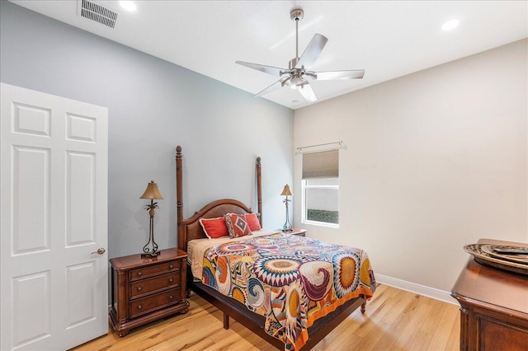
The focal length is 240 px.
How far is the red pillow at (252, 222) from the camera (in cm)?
386.9
